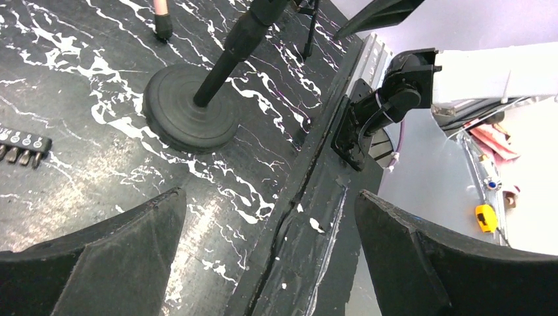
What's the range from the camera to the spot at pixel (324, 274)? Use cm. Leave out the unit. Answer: 35.4
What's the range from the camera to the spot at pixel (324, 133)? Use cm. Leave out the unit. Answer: 45.4
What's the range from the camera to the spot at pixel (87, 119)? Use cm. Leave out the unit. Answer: 26.3
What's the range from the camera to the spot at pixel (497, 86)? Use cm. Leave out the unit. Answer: 36.1
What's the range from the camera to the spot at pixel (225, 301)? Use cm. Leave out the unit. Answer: 27.7
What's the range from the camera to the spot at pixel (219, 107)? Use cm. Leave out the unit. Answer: 32.6
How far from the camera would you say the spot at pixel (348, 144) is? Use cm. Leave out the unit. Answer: 46.5
